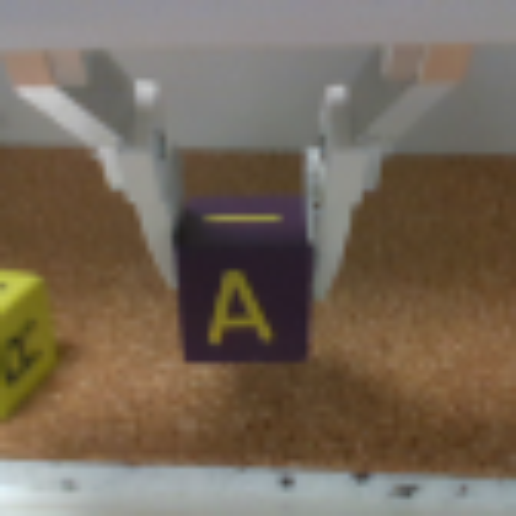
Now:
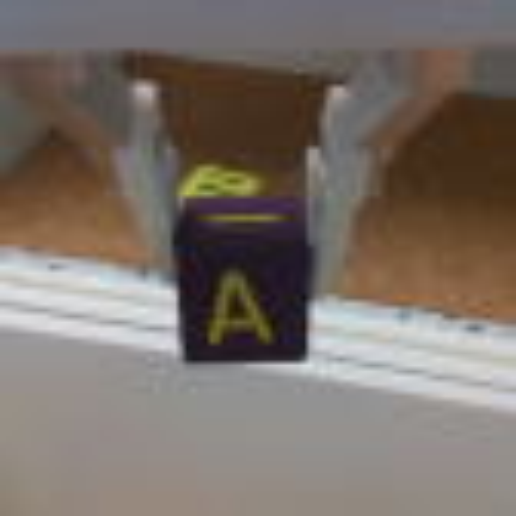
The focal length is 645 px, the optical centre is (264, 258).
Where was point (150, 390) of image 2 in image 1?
out of view
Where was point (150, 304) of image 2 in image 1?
out of view
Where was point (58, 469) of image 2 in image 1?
out of view
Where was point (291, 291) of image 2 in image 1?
moved
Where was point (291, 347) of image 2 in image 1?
moved
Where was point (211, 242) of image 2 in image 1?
moved
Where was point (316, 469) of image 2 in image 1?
out of view
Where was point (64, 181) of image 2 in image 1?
out of view
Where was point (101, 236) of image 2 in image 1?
out of view
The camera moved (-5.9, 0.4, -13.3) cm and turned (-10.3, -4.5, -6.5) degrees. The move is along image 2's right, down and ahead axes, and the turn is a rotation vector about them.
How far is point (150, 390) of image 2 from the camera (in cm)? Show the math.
Match in image 1: out of view, so can't triangulate
Estimated depth ≈ 30.7 cm
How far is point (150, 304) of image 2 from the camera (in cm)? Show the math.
Match in image 1: out of view, so can't triangulate
Estimated depth ≈ 32.3 cm
